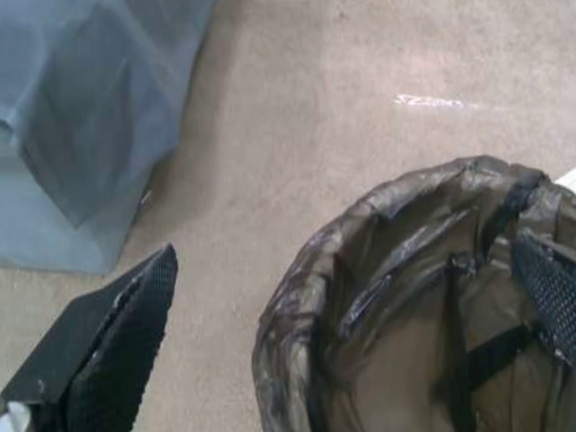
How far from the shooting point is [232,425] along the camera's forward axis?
45.2 centimetres

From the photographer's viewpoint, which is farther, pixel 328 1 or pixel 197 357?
pixel 328 1

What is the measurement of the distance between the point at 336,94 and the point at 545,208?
0.509m

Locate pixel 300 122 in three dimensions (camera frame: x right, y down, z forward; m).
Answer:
(0.023, -0.123, 0.708)

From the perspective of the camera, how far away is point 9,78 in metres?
0.331

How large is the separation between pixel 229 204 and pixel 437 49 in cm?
52.5

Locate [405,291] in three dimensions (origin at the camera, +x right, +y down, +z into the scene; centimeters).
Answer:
(10.5, 5.1, 35.0)

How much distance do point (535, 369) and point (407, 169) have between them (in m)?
0.352

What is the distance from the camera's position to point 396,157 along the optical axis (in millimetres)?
660

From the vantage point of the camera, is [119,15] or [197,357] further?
[197,357]

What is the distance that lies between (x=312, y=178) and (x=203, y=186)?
17.1 centimetres

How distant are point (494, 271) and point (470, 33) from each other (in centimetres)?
68.1

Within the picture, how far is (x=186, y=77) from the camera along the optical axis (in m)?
0.567

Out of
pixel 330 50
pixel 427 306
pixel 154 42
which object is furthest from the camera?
pixel 330 50

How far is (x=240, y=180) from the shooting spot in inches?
25.32

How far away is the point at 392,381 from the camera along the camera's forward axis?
0.412m

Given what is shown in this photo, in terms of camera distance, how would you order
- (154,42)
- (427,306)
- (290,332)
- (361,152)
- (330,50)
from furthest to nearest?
(330,50) → (361,152) → (154,42) → (427,306) → (290,332)

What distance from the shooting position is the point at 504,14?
90.9 centimetres

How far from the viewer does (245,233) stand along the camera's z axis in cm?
59.1

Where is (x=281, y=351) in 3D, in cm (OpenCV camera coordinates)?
(-0.4, 5.9, 22.9)

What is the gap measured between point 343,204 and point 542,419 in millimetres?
342

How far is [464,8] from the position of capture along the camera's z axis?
3.024ft
